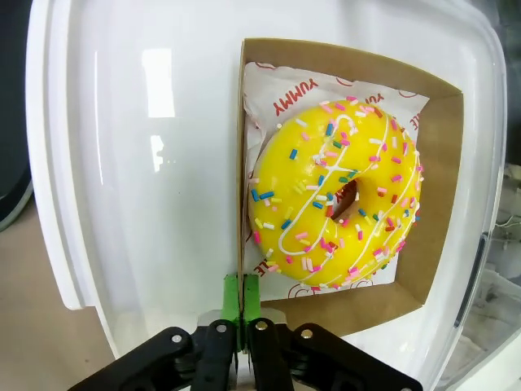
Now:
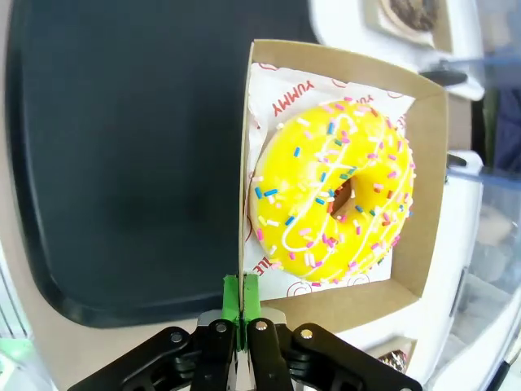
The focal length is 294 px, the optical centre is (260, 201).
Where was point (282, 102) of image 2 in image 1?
moved
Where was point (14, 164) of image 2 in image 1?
out of view
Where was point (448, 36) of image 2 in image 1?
out of view
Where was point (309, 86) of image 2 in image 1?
moved
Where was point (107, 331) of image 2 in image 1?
out of view
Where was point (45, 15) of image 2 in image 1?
out of view
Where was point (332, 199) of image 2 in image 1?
moved
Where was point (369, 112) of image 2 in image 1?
moved
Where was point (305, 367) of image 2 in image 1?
on the gripper
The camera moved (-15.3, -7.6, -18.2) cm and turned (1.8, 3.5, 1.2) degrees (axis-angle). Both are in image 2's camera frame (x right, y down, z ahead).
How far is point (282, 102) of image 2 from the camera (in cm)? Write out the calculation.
Same point in image 1: it moved, so can't triangulate
Estimated depth: about 12.7 cm
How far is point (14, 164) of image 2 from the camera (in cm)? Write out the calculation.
Same point in image 1: out of view, so can't triangulate
Estimated depth: about 17.4 cm
